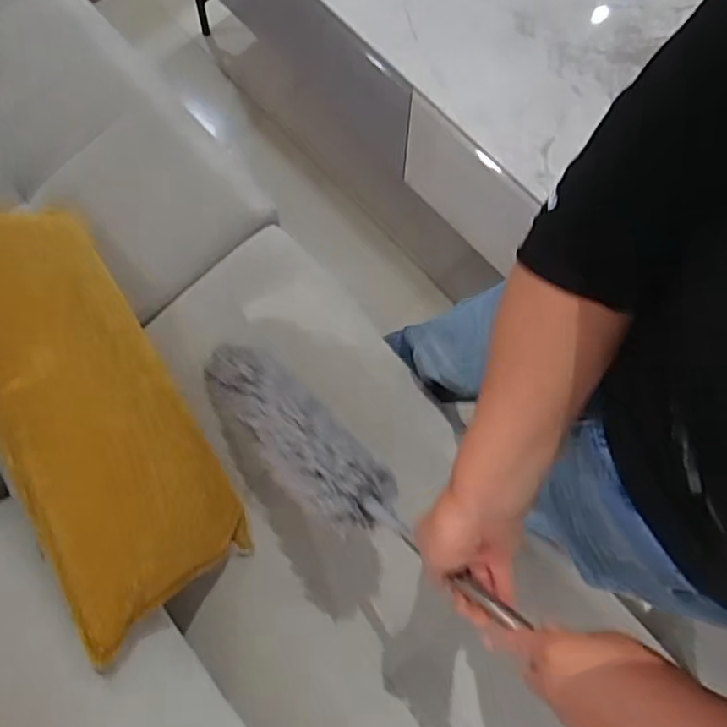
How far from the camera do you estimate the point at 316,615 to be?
89.8 cm

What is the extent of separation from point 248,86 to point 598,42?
83.7 cm

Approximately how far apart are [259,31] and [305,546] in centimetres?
119.1

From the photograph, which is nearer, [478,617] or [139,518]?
[478,617]

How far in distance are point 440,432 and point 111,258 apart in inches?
22.58

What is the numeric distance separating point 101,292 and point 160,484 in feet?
0.924

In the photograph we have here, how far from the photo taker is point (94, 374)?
0.724m

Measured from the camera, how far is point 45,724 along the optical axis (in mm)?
596

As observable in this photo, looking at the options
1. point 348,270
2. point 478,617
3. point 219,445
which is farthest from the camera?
point 348,270

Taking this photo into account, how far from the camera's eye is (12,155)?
98.2 centimetres

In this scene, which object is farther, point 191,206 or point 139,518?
point 191,206

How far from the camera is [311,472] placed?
0.662m

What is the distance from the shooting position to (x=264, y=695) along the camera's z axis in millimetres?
829

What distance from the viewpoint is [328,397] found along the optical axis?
35.31 inches

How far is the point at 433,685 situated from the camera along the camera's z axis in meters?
0.892

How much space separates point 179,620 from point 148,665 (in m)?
0.104

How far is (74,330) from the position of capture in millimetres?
724

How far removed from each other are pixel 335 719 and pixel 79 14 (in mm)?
1281

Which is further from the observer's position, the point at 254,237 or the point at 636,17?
the point at 636,17

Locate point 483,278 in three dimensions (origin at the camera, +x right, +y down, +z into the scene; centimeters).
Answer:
(25.9, -20.0, 141.0)

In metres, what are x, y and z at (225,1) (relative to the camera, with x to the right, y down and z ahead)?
(-0.334, -0.858, 1.331)

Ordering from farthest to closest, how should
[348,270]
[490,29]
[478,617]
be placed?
[348,270]
[490,29]
[478,617]

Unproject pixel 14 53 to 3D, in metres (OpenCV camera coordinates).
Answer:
(-0.641, -0.568, 0.983)
